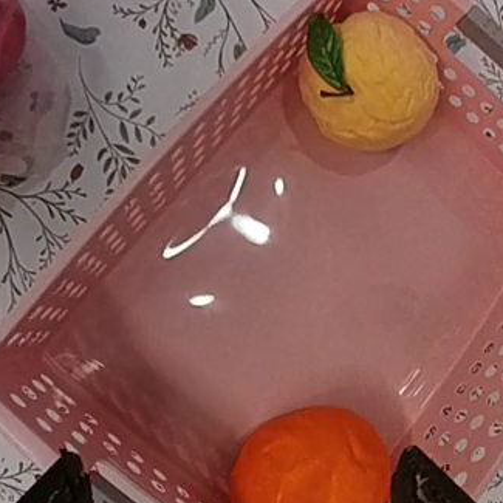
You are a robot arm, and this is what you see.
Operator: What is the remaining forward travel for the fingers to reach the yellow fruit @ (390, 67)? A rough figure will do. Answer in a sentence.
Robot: Looking down the gripper's axis, the fingertips are behind the yellow fruit @ (390, 67) by 7 inches.
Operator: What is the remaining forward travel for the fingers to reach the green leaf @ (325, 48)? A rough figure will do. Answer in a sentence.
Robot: Looking down the gripper's axis, the fingertips are behind the green leaf @ (325, 48) by 7 inches.
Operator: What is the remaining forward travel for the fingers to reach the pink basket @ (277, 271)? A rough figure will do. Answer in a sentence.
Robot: Looking down the gripper's axis, the fingertips are behind the pink basket @ (277, 271) by 7 inches.
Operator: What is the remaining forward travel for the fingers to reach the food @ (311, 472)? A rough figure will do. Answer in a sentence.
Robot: Looking down the gripper's axis, the fingertips are behind the food @ (311, 472) by 3 inches.
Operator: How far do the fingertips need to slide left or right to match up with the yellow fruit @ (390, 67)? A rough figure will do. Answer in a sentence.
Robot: Seen from the wrist camera, the yellow fruit @ (390, 67) is offset from the fingertips by 3 inches to the right.
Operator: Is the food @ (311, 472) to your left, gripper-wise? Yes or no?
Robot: no
